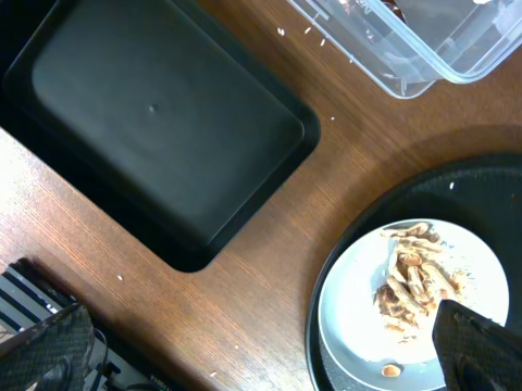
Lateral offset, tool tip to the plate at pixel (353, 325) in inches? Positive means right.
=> 3.6
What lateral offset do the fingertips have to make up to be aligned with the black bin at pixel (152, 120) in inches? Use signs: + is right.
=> -4.3
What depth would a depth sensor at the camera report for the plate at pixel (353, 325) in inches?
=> 14.4
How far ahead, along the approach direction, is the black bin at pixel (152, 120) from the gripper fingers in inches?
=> 10.3
